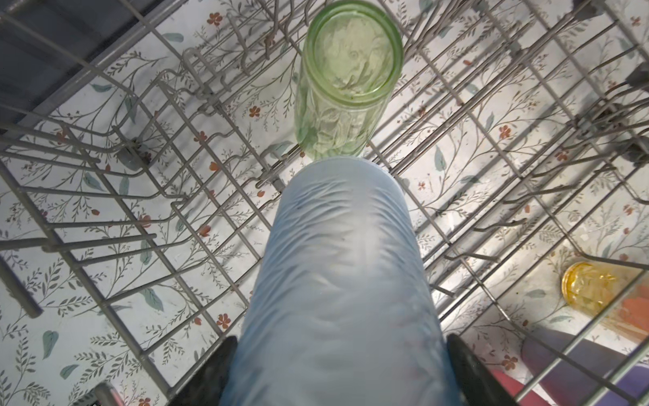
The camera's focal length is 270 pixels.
[request] Please tell me the depth of the spot at pixel [37, 367] as seen from the camera. Report lengths in centimeters.
[reply] 35 centimetres
[request] Estimate depth: the spot at pixel [335, 142]. Report lengths in centimeters.
[reply] 21 centimetres
[request] Estimate the camera's range to the spot at pixel [43, 396]. Report lengths in centimeters.
[reply] 35 centimetres
[request] What's the z-distance of the spot at pixel [647, 138] from the camera in centimeters?
[reply] 29 centimetres
[request] How distant is the spot at pixel [422, 86] from the spot at pixel [335, 142] in centimeters?
[reply] 20 centimetres
[request] How far into the scene is the spot at pixel [550, 109], counting from the camera in centimeters?
[reply] 33 centimetres
[request] Camera-to-spot at pixel [422, 86] range in centimeters?
[reply] 34 centimetres
